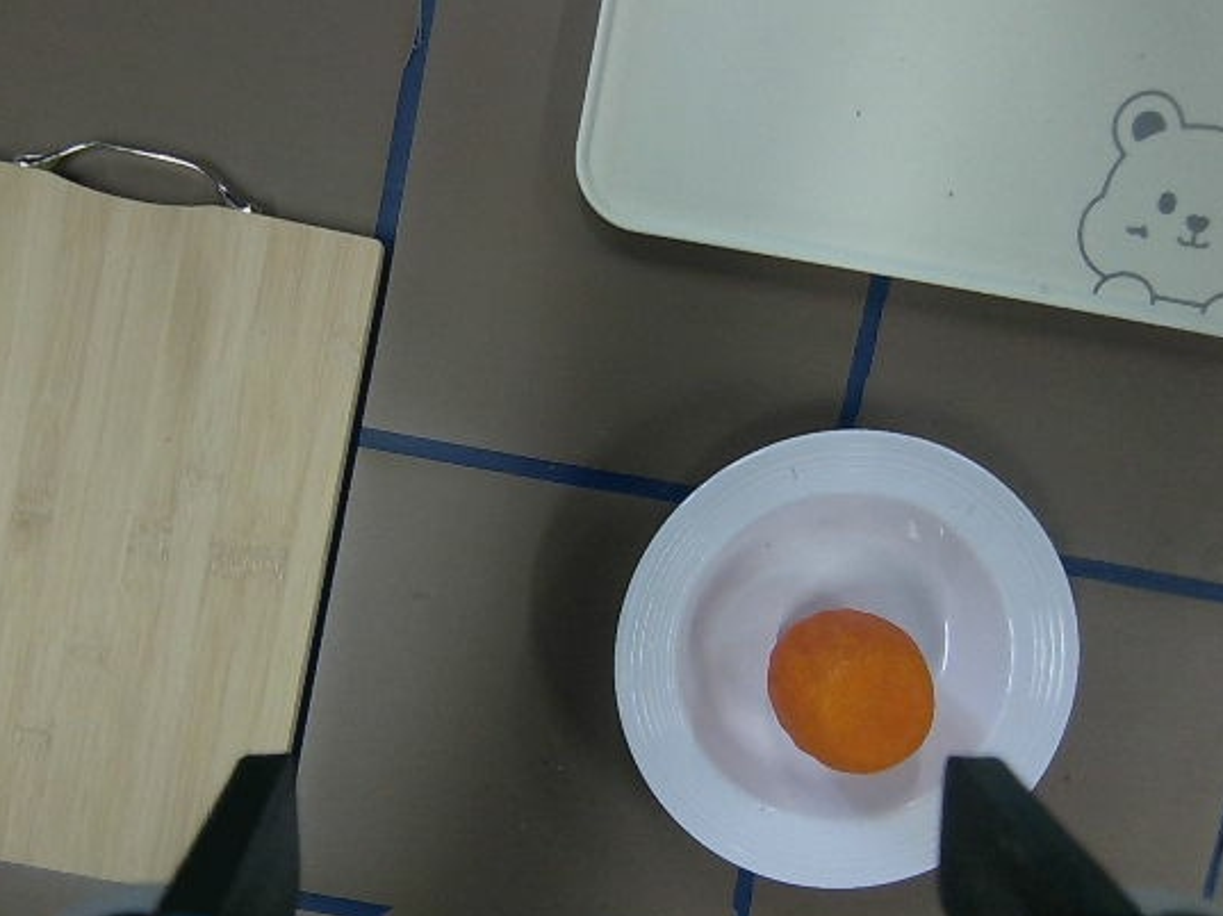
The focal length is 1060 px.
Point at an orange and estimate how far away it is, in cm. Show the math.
Location: (850, 682)
Endpoints: (768, 690), (932, 690)
Size in pixels = 932 - 768 = 164 px
Physical size ~ 7.1 cm
Depth = focal length * physical size / size in pixels = 1060 * 7.1 / 164 = 45.9 cm
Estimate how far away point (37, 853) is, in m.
0.52
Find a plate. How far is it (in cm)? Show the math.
Location: (891, 525)
Endpoints: (664, 802), (1024, 504)
Size in pixels = sqrt((1024 - 664)**2 + (802 - 504)**2) = 467 px
Physical size ~ 22.2 cm
Depth = focal length * physical size / size in pixels = 1060 * 22.2 / 467 = 50.4 cm
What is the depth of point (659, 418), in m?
0.52
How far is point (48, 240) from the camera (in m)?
0.50
